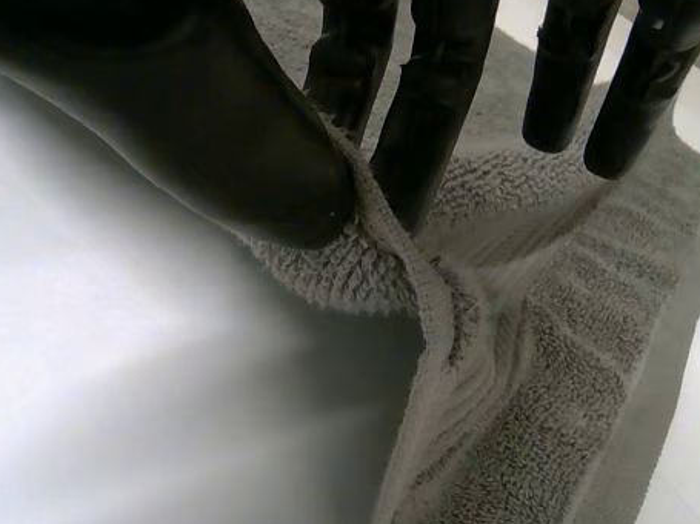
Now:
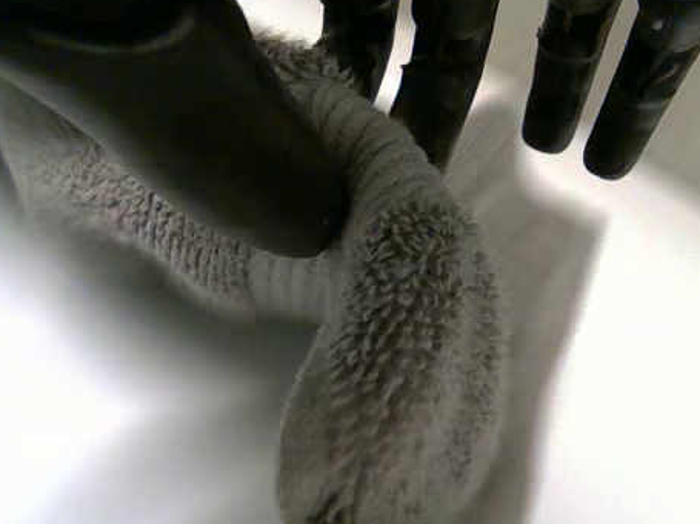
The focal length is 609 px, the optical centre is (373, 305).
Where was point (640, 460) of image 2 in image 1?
out of view
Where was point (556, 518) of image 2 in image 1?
[697, 440]
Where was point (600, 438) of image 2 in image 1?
out of view
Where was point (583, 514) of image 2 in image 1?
out of view
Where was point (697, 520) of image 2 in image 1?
out of view
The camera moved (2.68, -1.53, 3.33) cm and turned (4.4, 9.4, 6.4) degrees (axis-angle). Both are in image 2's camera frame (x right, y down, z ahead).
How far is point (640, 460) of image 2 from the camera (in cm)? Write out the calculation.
In image 1: out of view, so can't triangulate
Depth by eye ≈ 24.1 cm
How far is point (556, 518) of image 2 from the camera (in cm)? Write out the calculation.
In image 1: (697, 440)
Lens distortion: small
With the camera's turn undone = (697, 440) rotated by (-4.4, -9.4, -6.4) degrees = (597, 449)
Shift in y = 449 − 518 = -69 px
Pixels from centre = 449 − 305 = 144 px
Depth = (focal length × move down − pixels from centre × move ahead) / shift = (609 × (-1.53) − 144 × 3.33) / (-69) = (-931.77 − 479.52) / (-69) = -1411.29 / (-69) = 20.5 cm
